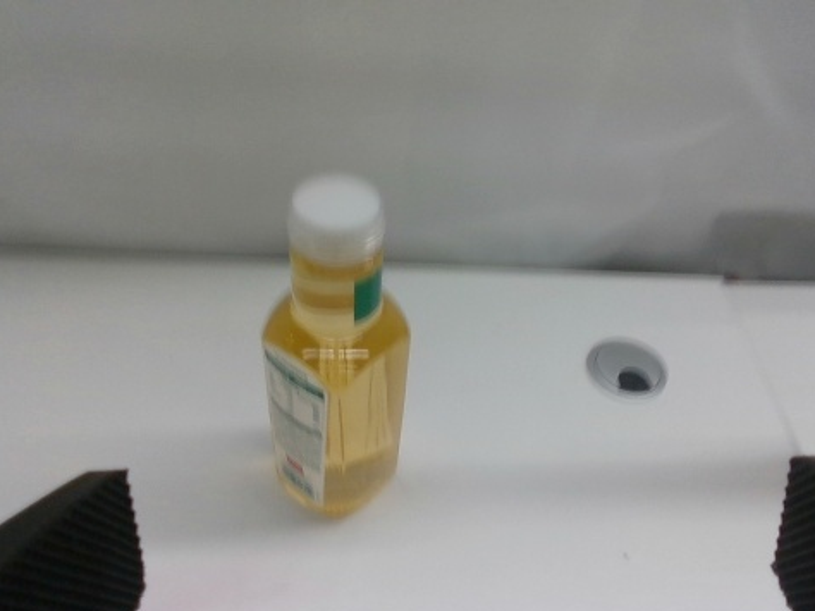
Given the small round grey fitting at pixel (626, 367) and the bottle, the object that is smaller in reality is the small round grey fitting.
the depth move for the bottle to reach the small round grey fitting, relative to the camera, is farther
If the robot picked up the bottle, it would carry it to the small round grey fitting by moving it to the right in the frame.
